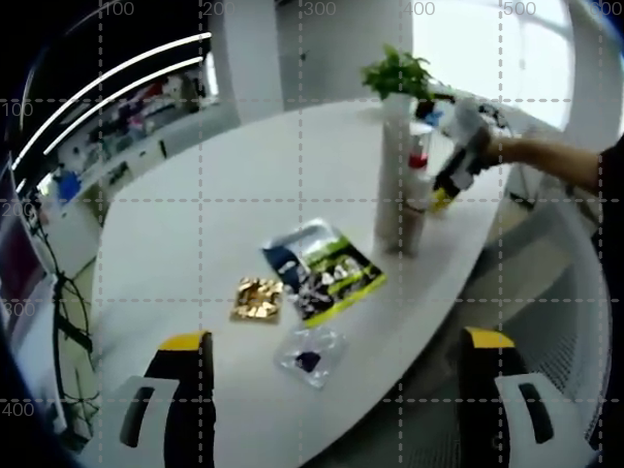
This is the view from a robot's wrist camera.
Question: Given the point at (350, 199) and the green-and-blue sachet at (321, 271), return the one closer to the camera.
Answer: green-and-blue sachet at (321, 271)

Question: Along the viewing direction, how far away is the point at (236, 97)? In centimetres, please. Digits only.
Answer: 213.0

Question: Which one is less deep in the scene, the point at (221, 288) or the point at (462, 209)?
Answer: point at (221, 288)

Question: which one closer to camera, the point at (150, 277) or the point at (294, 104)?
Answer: point at (150, 277)

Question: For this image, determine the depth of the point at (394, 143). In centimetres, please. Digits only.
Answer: 19.2

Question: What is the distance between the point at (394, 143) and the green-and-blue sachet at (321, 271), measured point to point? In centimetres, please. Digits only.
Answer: 17.9

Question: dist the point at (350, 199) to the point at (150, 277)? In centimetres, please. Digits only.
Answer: 40.0

